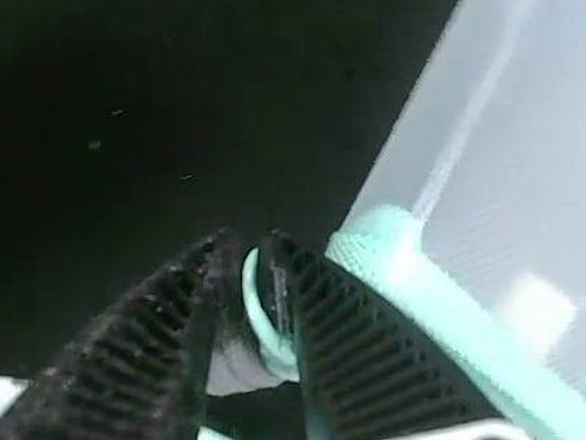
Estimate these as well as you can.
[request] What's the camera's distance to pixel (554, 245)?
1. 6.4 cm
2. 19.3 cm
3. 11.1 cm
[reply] 2.
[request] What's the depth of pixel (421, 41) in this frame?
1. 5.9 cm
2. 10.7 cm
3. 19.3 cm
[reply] 3.
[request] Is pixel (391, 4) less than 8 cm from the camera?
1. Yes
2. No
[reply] 2.
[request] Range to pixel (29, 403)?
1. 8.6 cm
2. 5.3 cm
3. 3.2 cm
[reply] 1.
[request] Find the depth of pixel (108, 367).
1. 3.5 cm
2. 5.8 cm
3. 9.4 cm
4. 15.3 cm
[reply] 3.
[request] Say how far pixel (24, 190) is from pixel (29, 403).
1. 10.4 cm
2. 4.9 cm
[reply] 1.
